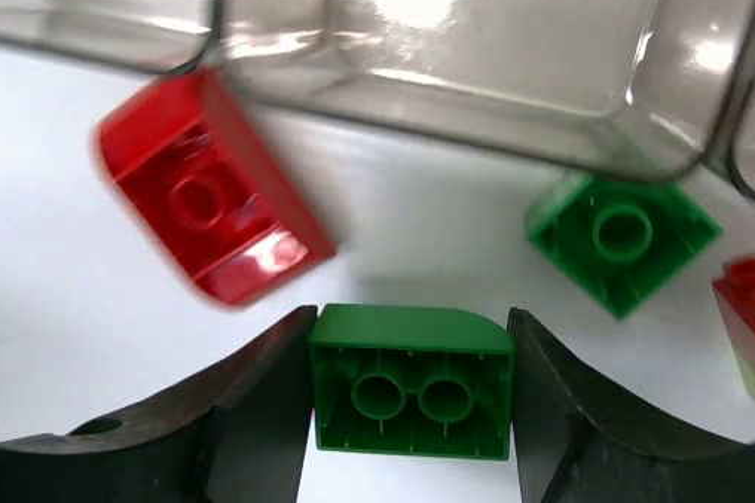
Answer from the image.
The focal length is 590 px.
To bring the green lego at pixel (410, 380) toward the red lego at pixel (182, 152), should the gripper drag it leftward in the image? Yes
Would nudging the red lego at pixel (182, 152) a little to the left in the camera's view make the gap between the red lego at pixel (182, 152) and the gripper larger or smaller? Larger
